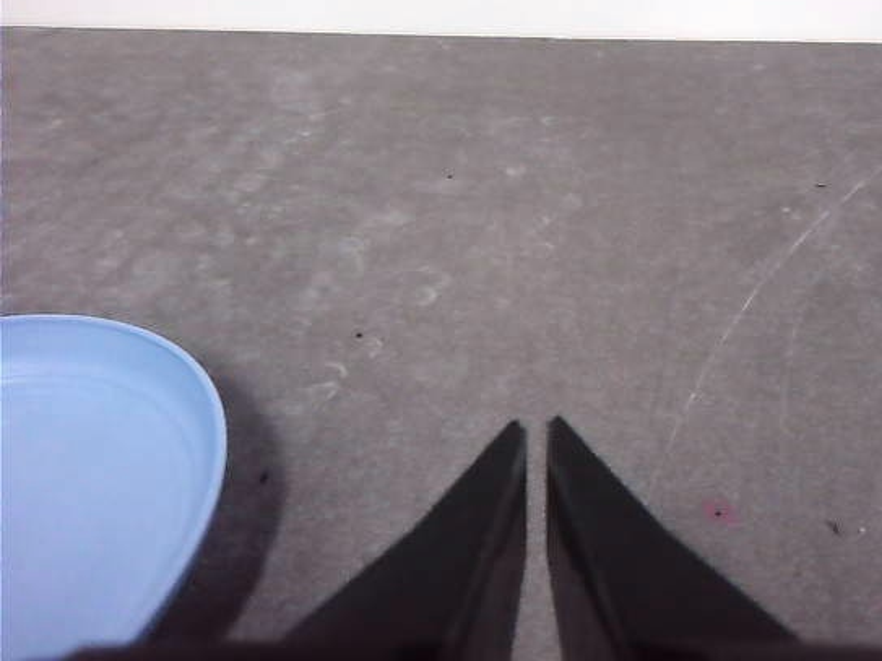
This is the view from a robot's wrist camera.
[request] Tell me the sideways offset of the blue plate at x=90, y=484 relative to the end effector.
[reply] Left 15.7 cm
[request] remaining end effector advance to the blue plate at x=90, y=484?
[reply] 11.1 cm
